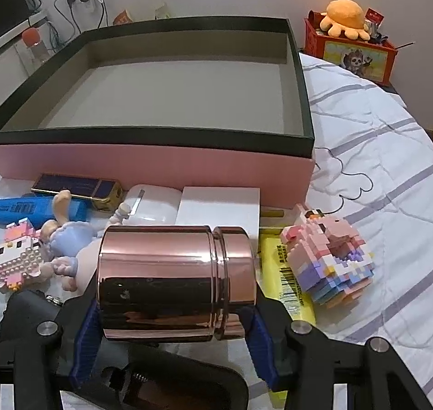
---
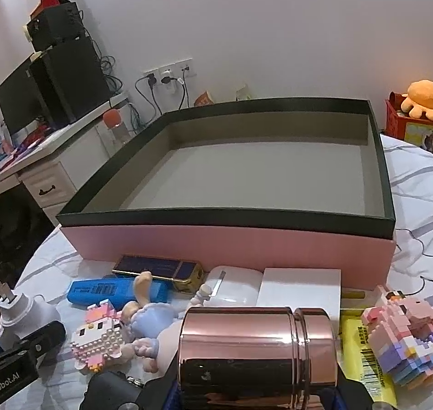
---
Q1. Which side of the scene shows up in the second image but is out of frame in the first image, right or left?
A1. left

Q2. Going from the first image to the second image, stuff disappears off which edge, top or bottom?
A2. bottom

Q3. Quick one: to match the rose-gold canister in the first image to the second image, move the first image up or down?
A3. down

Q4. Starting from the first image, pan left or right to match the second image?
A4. left

